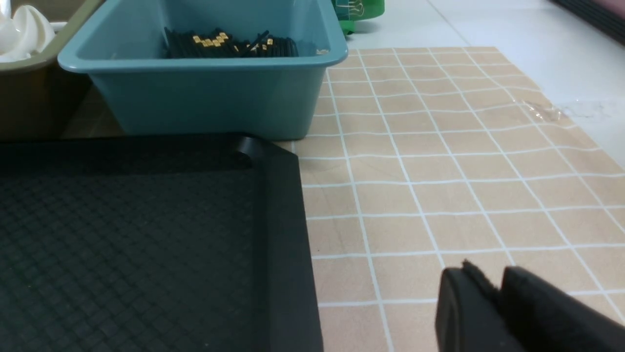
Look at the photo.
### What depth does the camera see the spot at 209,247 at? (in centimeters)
around 30.7 cm

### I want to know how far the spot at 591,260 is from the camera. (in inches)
around 11.8 in

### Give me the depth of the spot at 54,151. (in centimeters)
around 38.1 cm

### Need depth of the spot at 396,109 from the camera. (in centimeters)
around 46.0 cm

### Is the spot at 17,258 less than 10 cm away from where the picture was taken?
nope

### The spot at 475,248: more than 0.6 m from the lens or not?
nope

